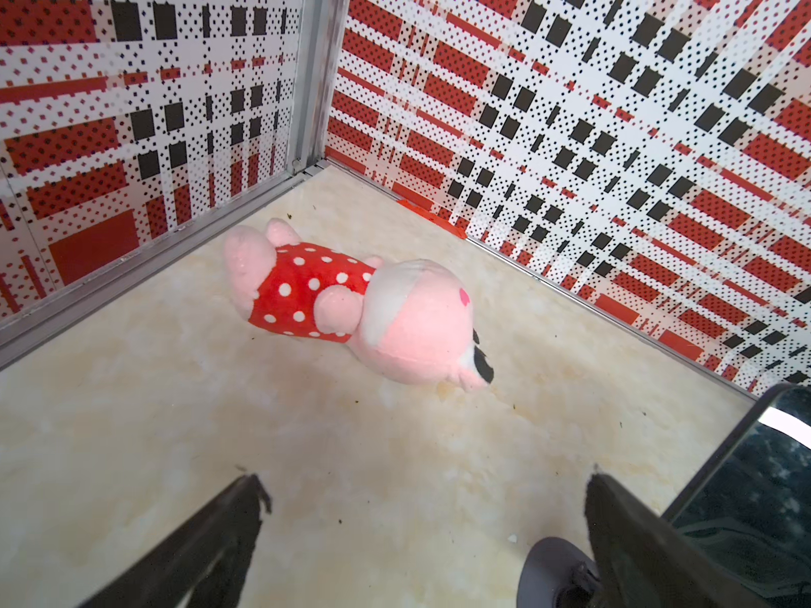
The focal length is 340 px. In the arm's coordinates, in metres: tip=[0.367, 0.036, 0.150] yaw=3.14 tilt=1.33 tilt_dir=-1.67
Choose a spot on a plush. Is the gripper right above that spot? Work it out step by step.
Plush: at (397, 311)
Where the gripper would land: (323, 603)
Error right in the picture ≈ 0.008 m
Error up in the picture ≈ 0.130 m
Picture right, in the arm's axes = (cos(yaw), sin(yaw)) = (cos(3.14), sin(3.14)) = (-1.000, 0.002)
Picture up, in the arm's axes = (-sin(yaw), cos(yaw)) = (-0.002, -1.000)
Move = error right × picture right + error up × picture up = 0.008 × (-1.000, 0.002) + 0.130 × (-0.002, -1.000) = (-0.008, -0.130) m
Goal = tip + move = (0.367, 0.036) + (-0.008, -0.130) = (0.359, -0.094) m
Distance to move = √((-0.008)² + (-0.130)²) = 0.130 m
Lined up (within 0.02 m)? 0.130 ≥ 0.02, so no
